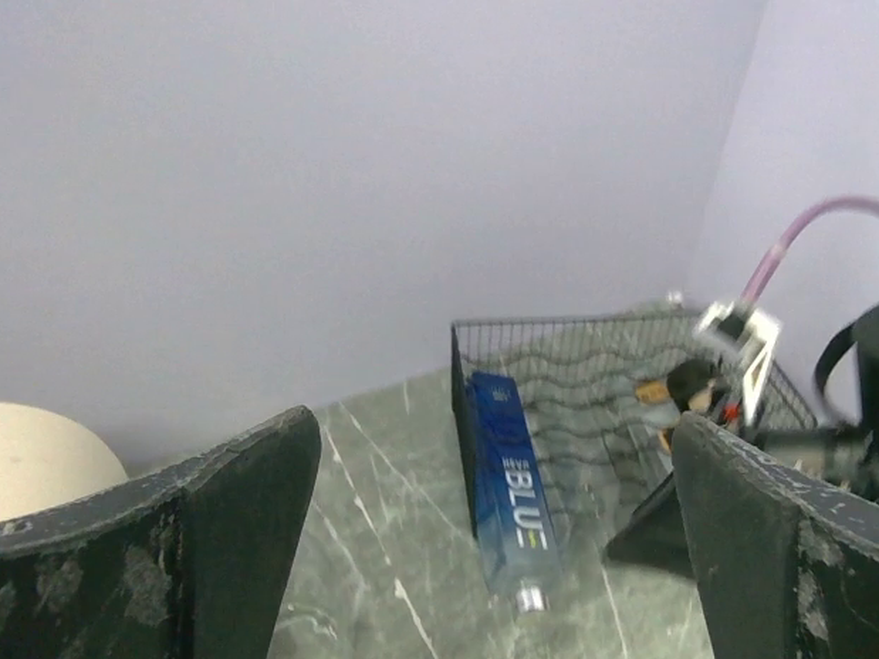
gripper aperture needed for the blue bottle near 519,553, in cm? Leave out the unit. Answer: 6.8
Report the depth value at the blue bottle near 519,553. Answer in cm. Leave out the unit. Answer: 57.0
